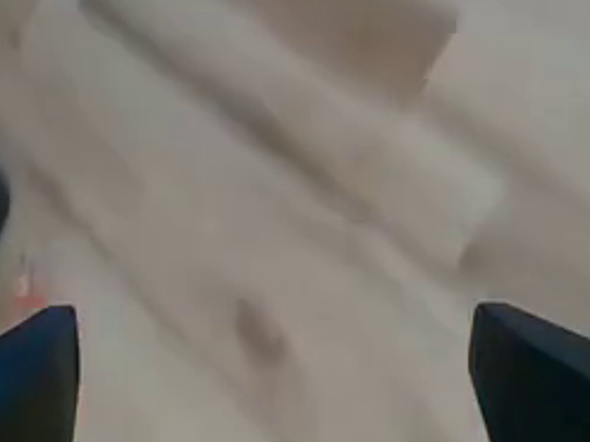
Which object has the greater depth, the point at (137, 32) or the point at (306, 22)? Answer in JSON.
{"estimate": "point at (137, 32)"}
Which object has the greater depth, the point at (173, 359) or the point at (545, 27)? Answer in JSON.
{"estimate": "point at (173, 359)"}
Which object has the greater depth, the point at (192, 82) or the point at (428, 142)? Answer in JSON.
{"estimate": "point at (192, 82)"}
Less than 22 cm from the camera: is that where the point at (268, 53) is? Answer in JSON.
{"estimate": false}
